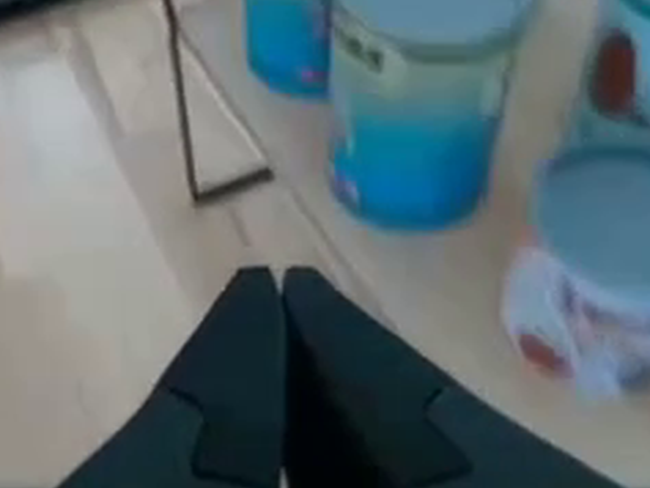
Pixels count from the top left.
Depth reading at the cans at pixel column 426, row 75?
0.298 meters

